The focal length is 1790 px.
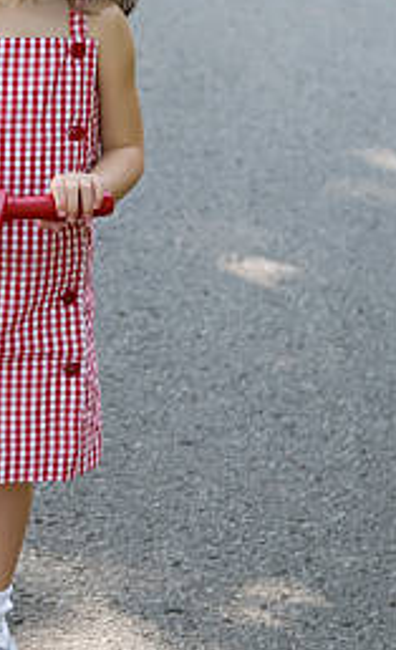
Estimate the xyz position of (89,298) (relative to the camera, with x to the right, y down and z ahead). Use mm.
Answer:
(-161, -39, 2662)

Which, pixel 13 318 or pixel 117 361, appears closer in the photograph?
pixel 13 318

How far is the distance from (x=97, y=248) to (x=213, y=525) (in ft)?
4.63

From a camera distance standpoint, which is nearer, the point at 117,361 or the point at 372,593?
the point at 372,593

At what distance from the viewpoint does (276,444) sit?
3758 millimetres

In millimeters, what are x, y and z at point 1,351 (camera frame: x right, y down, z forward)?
(-281, 38, 2557)

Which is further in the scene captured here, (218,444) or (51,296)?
(218,444)

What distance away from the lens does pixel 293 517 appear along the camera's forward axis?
350 cm

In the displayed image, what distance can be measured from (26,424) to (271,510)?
103 cm

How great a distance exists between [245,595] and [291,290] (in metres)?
1.44

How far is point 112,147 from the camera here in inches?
101

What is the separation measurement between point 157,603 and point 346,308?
4.86 ft

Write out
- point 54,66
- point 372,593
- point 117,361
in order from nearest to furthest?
point 54,66 < point 372,593 < point 117,361

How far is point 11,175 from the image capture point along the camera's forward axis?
2.49 m

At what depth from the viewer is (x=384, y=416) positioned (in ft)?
13.0

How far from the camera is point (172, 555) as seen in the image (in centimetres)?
331

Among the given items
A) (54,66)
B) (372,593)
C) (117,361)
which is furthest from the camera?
(117,361)

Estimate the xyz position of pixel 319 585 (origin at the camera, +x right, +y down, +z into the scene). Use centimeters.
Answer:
(22, 47, 329)

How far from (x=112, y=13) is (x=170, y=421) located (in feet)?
4.77

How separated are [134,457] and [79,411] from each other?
41.1 inches

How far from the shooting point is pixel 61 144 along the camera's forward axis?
8.18ft

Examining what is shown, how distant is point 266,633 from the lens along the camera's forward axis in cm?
313

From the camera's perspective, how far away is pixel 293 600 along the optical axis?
323 cm
